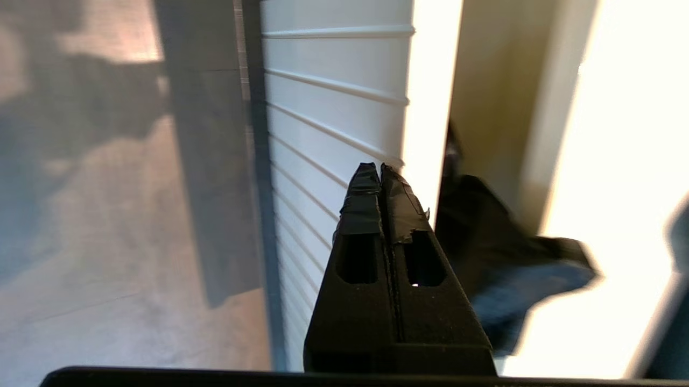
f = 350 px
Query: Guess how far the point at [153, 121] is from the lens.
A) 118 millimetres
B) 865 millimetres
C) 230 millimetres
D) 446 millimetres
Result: D
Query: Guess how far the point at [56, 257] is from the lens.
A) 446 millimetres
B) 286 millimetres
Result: A
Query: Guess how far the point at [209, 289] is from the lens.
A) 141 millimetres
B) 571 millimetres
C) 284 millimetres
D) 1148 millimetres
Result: B
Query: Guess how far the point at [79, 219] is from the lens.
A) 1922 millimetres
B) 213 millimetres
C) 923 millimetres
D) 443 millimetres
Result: D
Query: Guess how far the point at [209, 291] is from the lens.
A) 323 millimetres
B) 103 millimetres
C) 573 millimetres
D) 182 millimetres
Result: C
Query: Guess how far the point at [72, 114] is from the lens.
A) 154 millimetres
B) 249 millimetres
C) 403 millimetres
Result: C
